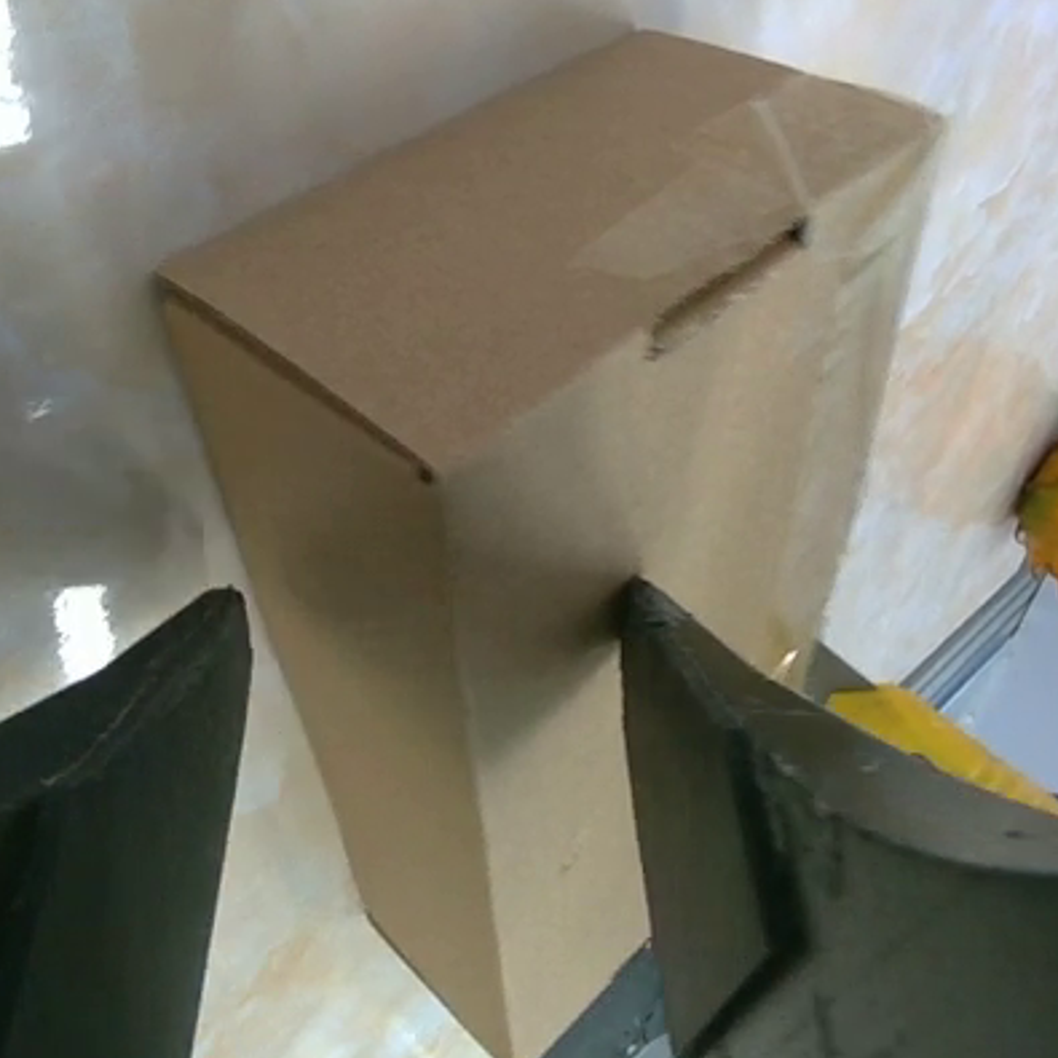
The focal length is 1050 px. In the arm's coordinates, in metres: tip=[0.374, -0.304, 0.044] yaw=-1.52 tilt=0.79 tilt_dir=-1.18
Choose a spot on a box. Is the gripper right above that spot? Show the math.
Box: at (542, 424)
Where the gripper would land: (427, 613)
Offset right in the image: about -0.007 m (measured in the arm's xy plane; from this camera angle, the point appears right of the landing spot)
Offset up in the image: about 0.046 m
Image right, in the arm's axes = (cos(yaw), sin(yaw)) = (cos(-1.52), sin(-1.52)) = (0.051, -0.999)
Image up, in the arm's axes = (-sin(yaw), cos(yaw)) = (0.999, 0.051)
Move = offset right * image right + offset up * image up = -0.007 * (0.051, -0.999) + 0.046 * (0.999, 0.051) = (0.046, 0.009) m
Target = tip + move = (0.374, -0.304) + (0.046, 0.009) = (0.420, -0.295) m
Distance to move = sqrt(0.046^2 + 0.009^2) = 0.047 m
Lined up (within 0.02 m)? 0.047 >= 0.02, so no
